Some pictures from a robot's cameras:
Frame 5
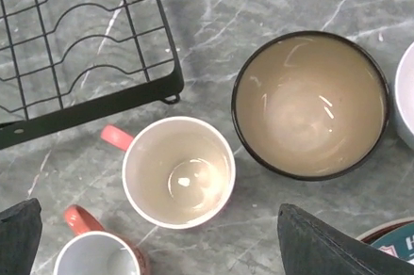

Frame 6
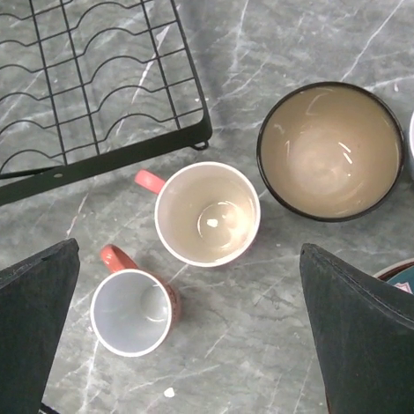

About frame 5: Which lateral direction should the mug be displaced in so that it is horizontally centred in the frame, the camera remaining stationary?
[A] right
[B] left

[A]

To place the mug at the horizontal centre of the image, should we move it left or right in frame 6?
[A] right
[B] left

[A]

